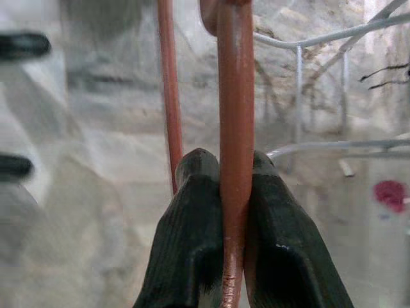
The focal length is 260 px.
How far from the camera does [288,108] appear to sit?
0.968 m

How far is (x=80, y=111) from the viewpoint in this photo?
2.294 ft

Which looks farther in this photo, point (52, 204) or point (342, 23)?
point (342, 23)

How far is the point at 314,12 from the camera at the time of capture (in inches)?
40.15

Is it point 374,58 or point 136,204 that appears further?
point 374,58

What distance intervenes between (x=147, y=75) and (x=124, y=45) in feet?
0.348

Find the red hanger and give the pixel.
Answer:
(235, 129)

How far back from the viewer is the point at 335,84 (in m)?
1.060

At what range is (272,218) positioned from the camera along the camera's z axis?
59 millimetres

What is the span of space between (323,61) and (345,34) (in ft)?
1.027

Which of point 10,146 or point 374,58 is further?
point 374,58

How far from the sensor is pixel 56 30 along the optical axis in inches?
26.61

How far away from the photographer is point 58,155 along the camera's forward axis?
67.9 cm

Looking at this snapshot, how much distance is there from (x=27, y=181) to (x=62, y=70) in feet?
0.976

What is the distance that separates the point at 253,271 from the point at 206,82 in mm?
829

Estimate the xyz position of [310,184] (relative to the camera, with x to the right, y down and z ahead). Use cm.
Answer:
(40.5, 12.2, 99.1)

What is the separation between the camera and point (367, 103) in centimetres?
114.1

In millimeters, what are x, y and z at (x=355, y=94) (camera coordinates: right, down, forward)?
(646, -245, 1109)
